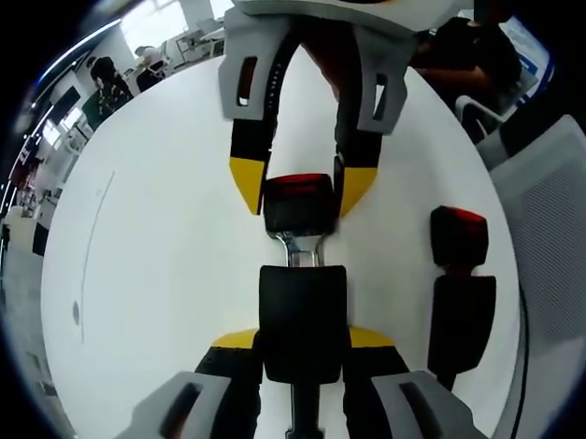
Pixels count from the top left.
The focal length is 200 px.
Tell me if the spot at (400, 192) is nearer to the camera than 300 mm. Yes
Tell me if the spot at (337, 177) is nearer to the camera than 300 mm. Yes
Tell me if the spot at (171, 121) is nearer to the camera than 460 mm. Yes
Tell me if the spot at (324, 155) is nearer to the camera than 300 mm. Yes
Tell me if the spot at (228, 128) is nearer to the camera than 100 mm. No
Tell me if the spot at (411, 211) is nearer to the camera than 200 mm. Yes
